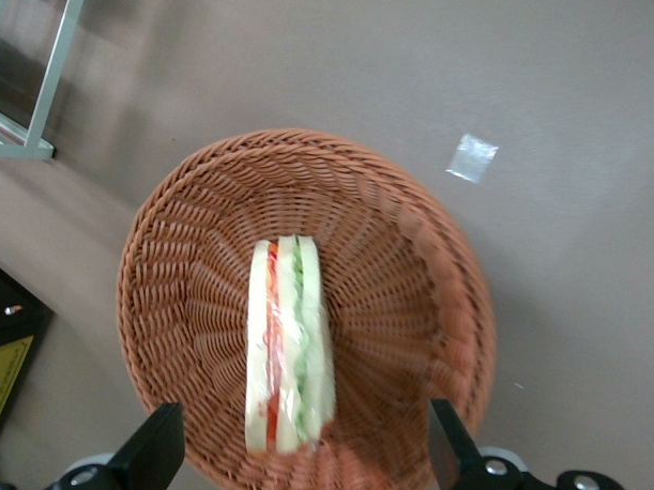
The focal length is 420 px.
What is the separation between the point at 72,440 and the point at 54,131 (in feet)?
1.087

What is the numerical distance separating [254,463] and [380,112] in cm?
30.7

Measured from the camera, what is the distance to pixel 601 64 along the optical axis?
27.9 centimetres

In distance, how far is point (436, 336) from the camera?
31.4 cm

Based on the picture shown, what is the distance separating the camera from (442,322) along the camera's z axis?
306 millimetres

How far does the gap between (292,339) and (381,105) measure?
0.189 meters

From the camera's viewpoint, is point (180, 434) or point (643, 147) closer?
point (180, 434)

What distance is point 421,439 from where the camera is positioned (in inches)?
11.78

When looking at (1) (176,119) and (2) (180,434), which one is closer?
(2) (180,434)

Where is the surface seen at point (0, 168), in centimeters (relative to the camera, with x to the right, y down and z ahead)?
(-33.8, -7.9, 43.6)

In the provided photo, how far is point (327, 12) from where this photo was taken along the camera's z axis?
32.5 cm

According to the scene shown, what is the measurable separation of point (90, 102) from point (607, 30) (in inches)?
16.82

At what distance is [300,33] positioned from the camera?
33.3 centimetres

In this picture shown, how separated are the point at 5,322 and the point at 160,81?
269mm

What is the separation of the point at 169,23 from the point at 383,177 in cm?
24.6

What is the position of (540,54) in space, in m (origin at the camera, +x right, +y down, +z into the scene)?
(0.149, -0.133, 0.288)

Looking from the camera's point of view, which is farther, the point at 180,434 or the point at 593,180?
the point at 593,180

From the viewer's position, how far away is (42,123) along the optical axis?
15.19 inches

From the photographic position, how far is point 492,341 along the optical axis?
264 mm

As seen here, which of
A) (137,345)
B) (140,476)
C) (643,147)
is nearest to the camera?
(140,476)

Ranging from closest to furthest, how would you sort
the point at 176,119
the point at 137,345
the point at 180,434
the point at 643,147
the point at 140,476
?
1. the point at 140,476
2. the point at 180,434
3. the point at 643,147
4. the point at 137,345
5. the point at 176,119

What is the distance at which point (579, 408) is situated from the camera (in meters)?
0.307

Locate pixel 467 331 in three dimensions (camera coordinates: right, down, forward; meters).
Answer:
(0.092, 0.056, 0.269)
